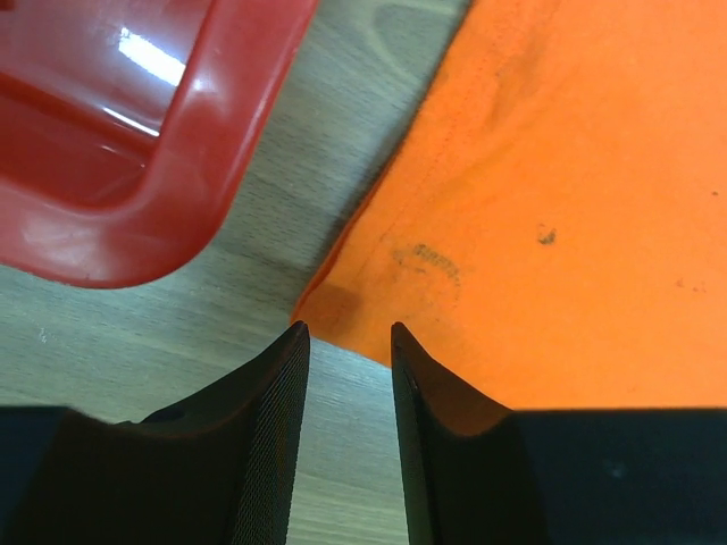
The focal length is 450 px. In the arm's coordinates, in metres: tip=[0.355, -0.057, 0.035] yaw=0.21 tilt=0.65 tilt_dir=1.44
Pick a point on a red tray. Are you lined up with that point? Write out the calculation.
Red tray: at (138, 101)
Going straight down, the gripper lands at: (338, 317)
Error right in the image ≈ -0.058 m
Error up in the image ≈ 0.074 m
Image right, in the arm's axes = (cos(yaw), sin(yaw)) = (cos(0.21), sin(0.21)) = (0.978, 0.208)
Image up, in the arm's axes = (-sin(yaw), cos(yaw)) = (-0.208, 0.978)
Move = error right × image right + error up × image up = -0.058 × (0.978, 0.208) + 0.074 × (-0.208, 0.978) = (-0.072, 0.060) m
New position = tip + move = (0.355, -0.057) + (-0.072, 0.060) = (0.283, 0.003) m
Length of the move = √((-0.072)² + 0.060²) = 0.094 m
Lined up (within 0.02 m)? 0.094 ≥ 0.02, so no
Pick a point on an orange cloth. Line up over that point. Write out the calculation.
Orange cloth: at (541, 227)
Going straight down, the gripper lands at: (338, 317)
Error right in the image ≈ 0.082 m
Error up in the image ≈ 0.031 m
Image right, in the arm's axes = (cos(yaw), sin(yaw)) = (cos(0.21), sin(0.21)) = (0.978, 0.208)
Image up, in the arm's axes = (-sin(yaw), cos(yaw)) = (-0.208, 0.978)
Move = error right × image right + error up × image up = 0.082 × (0.978, 0.208) + 0.031 × (-0.208, 0.978) = (0.074, 0.047) m
New position = tip + move = (0.355, -0.057) + (0.074, 0.047) = (0.429, -0.010) m
Length of the move = √(0.074² + 0.047²) = 0.088 m
Lined up already (within 0.02 m)? 0.088 ≥ 0.02, so no
